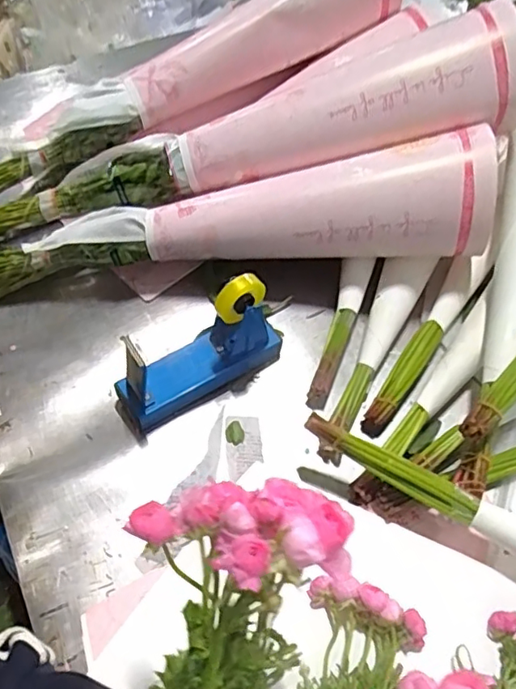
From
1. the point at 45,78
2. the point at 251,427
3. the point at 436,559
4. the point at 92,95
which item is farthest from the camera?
the point at 45,78

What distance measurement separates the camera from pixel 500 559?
585mm

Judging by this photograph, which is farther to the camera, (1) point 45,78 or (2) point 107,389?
(1) point 45,78

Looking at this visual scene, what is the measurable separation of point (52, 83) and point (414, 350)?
0.79m

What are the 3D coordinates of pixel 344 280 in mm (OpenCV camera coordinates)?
(109, -79, 760)

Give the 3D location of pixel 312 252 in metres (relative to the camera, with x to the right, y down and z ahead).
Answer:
(0.065, -0.111, 0.734)

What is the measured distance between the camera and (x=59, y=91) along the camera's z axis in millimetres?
1041

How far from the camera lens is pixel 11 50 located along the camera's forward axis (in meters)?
1.46

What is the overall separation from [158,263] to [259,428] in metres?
0.26

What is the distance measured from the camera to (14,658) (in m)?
0.33

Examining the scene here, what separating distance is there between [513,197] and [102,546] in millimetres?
635

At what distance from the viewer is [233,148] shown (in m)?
0.73

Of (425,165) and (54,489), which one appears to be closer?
(54,489)

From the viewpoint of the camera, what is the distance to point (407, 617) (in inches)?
20.09

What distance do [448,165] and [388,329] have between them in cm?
19.2

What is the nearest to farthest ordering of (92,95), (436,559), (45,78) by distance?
(436,559) < (92,95) < (45,78)

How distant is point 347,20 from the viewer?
860 millimetres

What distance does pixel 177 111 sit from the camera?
2.707ft

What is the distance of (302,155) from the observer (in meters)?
0.74

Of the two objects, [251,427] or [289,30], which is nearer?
[251,427]

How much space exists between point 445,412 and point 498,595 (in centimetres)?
21.6

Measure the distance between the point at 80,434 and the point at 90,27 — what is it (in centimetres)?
134.4

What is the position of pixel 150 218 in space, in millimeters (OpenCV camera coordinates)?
(-136, -154, 715)
